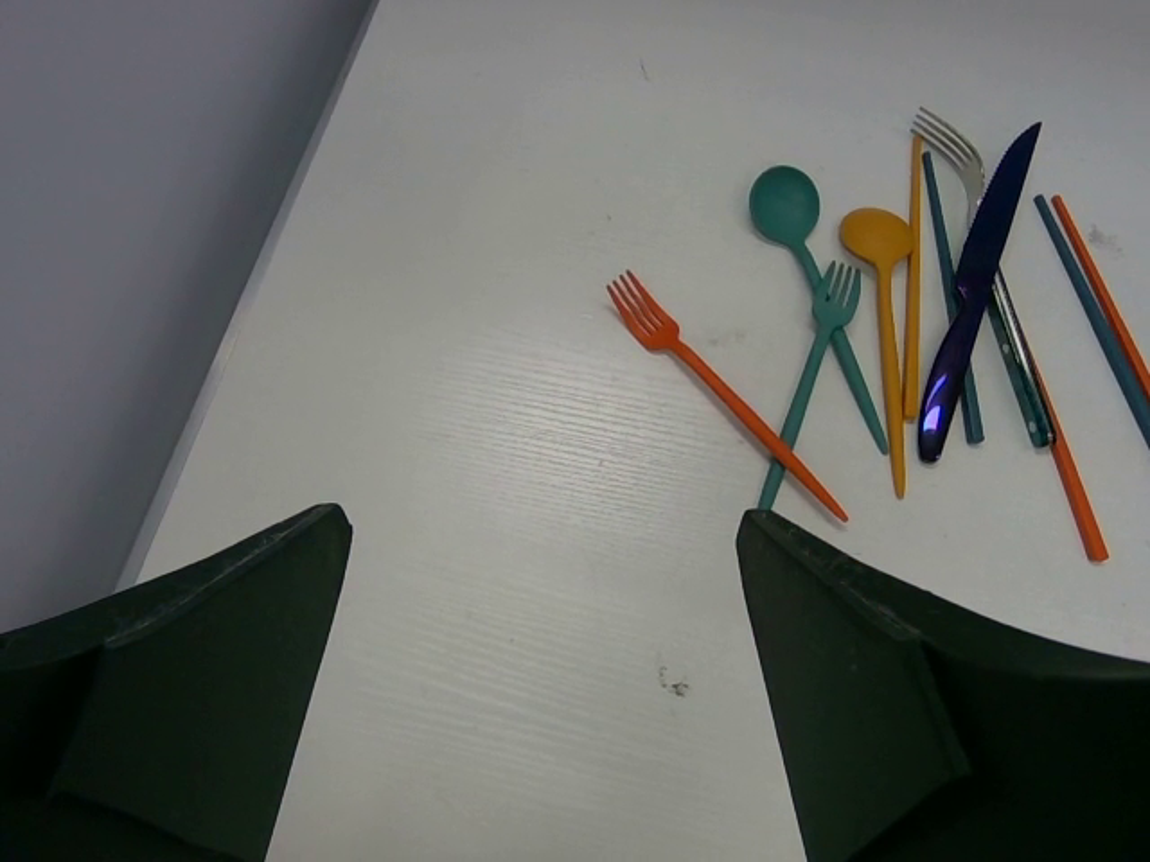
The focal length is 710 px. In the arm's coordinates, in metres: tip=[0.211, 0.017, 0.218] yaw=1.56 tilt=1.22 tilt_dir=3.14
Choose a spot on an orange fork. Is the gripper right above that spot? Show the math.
Orange fork: at (653, 327)
Where the gripper would land: (571, 616)
Offset right in the image ≈ 0.045 m
Offset up in the image ≈ 0.155 m
Image right, in the arm's axes = (cos(yaw), sin(yaw)) = (cos(1.56), sin(1.56)) = (0.011, 1.000)
Image up, in the arm's axes = (-sin(yaw), cos(yaw)) = (-1.000, 0.011)
Move = offset right × image right + offset up × image up = 0.045 × (0.011, 1.000) + 0.155 × (-1.000, 0.011) = (-0.155, 0.047) m
Target = tip + move = (0.211, 0.017) + (-0.155, 0.047) = (0.056, 0.064) m
Distance to move = √((-0.155)² + 0.047²) = 0.162 m
Lined up (within 0.02 m)? 0.162 ≥ 0.02, so no
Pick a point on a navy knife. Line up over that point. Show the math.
Navy knife: at (989, 234)
Where the gripper would land: (571, 616)
Offset right in the image ≈ 0.232 m
Offset up in the image ≈ 0.203 m
Image right, in the arm's axes = (cos(yaw), sin(yaw)) = (cos(1.56), sin(1.56)) = (0.011, 1.000)
Image up, in the arm's axes = (-sin(yaw), cos(yaw)) = (-1.000, 0.011)
Move = offset right × image right + offset up × image up = 0.232 × (0.011, 1.000) + 0.203 × (-1.000, 0.011) = (-0.200, 0.234) m
Target = tip + move = (0.211, 0.017) + (-0.200, 0.234) = (0.011, 0.251) m
Distance to move = √((-0.200)² + 0.234²) = 0.308 m
Lined up before moving (within 0.02 m)? 0.308 ≥ 0.02, so no
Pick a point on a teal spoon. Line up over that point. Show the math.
Teal spoon: at (784, 196)
Where the gripper would land: (571, 616)
Offset right in the image ≈ 0.122 m
Offset up in the image ≈ 0.232 m
Image right, in the arm's axes = (cos(yaw), sin(yaw)) = (cos(1.56), sin(1.56)) = (0.011, 1.000)
Image up, in the arm's axes = (-sin(yaw), cos(yaw)) = (-1.000, 0.011)
Move = offset right × image right + offset up × image up = 0.122 × (0.011, 1.000) + 0.232 × (-1.000, 0.011) = (-0.231, 0.125) m
Target = tip + move = (0.211, 0.017) + (-0.231, 0.125) = (-0.020, 0.142) m
Distance to move = √((-0.231)² + 0.125²) = 0.263 m
Lined up before moving (within 0.02 m)? 0.263 ≥ 0.02, so no
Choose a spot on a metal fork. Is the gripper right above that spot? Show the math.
Metal fork: at (953, 144)
Where the gripper would land: (571, 616)
Offset right in the image ≈ 0.230 m
Offset up in the image ≈ 0.275 m
Image right, in the arm's axes = (cos(yaw), sin(yaw)) = (cos(1.56), sin(1.56)) = (0.011, 1.000)
Image up, in the arm's axes = (-sin(yaw), cos(yaw)) = (-1.000, 0.011)
Move = offset right × image right + offset up × image up = 0.230 × (0.011, 1.000) + 0.275 × (-1.000, 0.011) = (-0.272, 0.233) m
Target = tip + move = (0.211, 0.017) + (-0.272, 0.233) = (-0.061, 0.250) m
Distance to move = √((-0.272)² + 0.233²) = 0.358 m
Lined up (within 0.02 m)? 0.358 ≥ 0.02, so no
